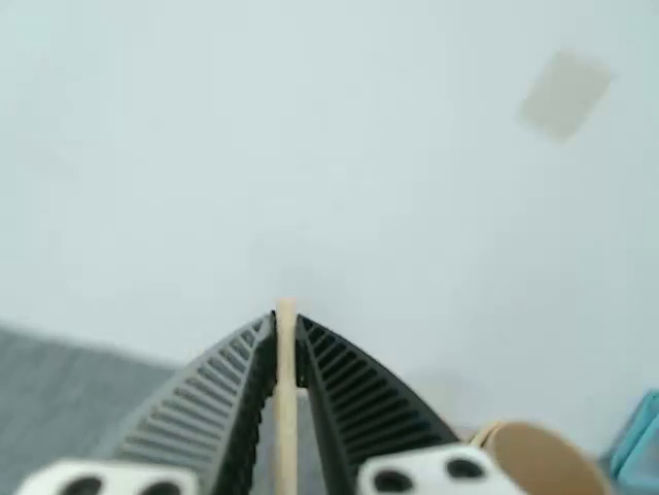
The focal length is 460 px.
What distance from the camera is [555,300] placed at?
491mm

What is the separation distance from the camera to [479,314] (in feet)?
1.653

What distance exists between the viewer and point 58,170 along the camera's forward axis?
0.405 meters

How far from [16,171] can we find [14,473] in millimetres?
246

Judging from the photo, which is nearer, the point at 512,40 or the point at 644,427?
the point at 512,40

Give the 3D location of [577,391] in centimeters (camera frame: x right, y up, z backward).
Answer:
(29.4, -16.2, -55.4)

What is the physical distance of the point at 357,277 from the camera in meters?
0.482

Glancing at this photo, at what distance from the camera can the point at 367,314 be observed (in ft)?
1.667

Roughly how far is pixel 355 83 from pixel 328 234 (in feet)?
0.470

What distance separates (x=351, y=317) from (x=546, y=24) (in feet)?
1.055

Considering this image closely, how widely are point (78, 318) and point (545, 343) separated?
503 mm

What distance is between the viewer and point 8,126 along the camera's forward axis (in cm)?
38.4

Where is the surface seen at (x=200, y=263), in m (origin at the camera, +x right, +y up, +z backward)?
(-0.128, -0.009, -0.463)

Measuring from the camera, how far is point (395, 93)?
14.96 inches

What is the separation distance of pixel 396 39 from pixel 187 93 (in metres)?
0.168

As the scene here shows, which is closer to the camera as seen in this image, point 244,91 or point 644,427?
point 244,91

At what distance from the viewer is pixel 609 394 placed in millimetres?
557

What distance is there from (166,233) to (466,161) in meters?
0.286

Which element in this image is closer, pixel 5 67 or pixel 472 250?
pixel 5 67

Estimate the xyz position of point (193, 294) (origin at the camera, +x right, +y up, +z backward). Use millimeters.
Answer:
(-141, -41, -484)

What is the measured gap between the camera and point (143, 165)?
40.3 cm
